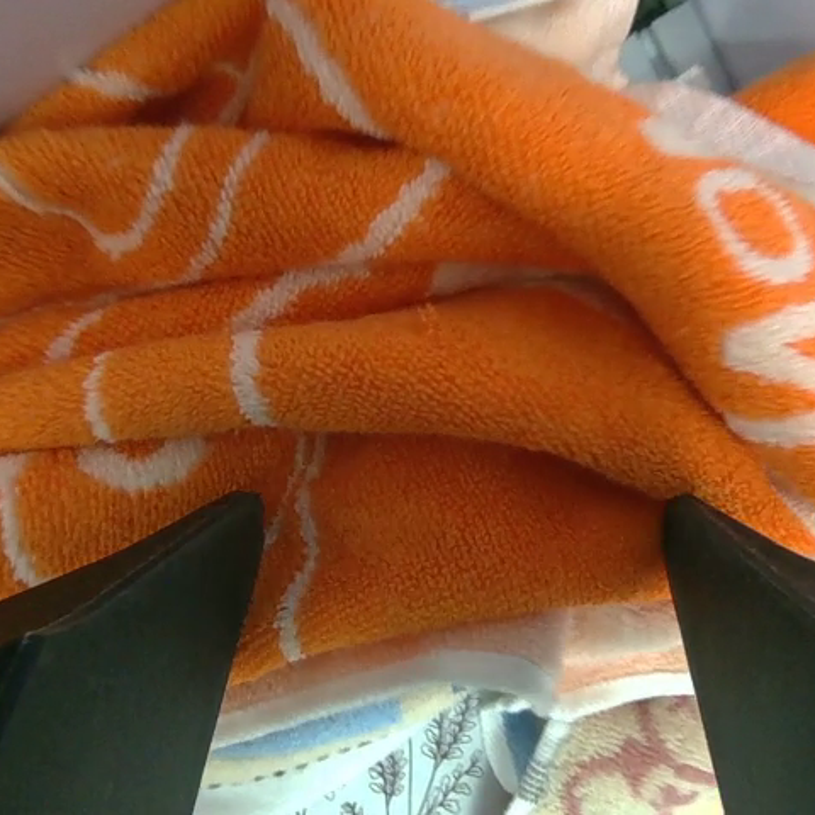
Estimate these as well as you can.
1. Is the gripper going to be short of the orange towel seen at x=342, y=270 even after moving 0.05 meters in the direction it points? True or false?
false
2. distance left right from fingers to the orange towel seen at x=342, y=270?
0.023 meters left
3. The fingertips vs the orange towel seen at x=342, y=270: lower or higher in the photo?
lower
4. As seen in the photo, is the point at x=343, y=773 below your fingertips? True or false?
true
